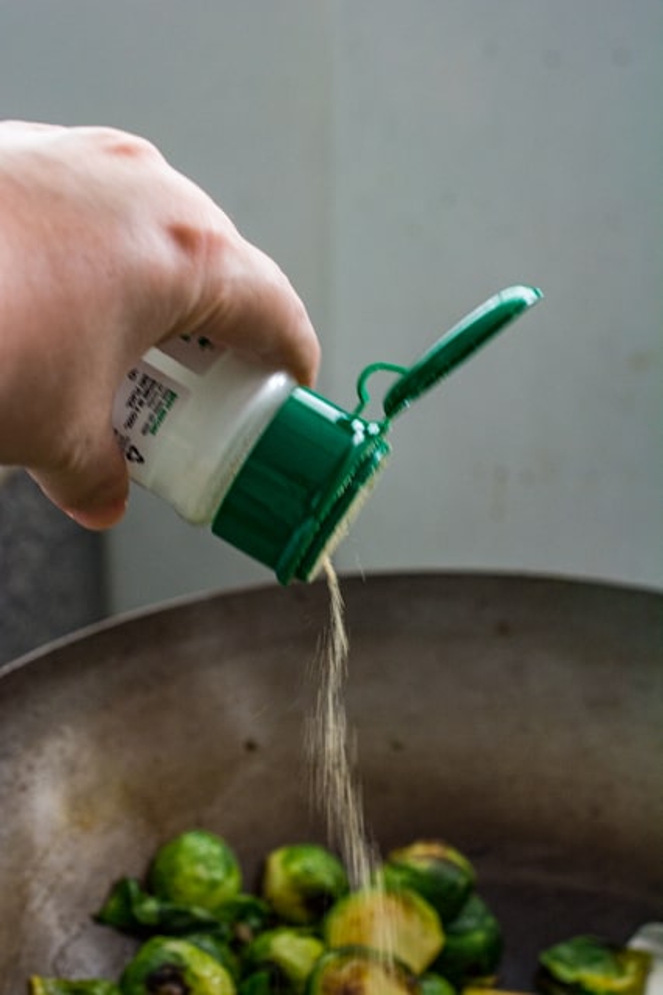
Okay, and how long is the green flip-top lid near [336, 452], in inches? A rough figure will do.
close to 3 inches

What's the range from the camera to the bottle label near [145, 410], in inches? A rough figure will do.
Its depth is about 16 inches.

Verify: width of the white bottle body near [193, 421] > 3 inches?
No.

How far is the green flip-top lid near [336, 452] from me, looking through this camera, in inches? A rough figure will do.
It's roughly 16 inches from the lens.

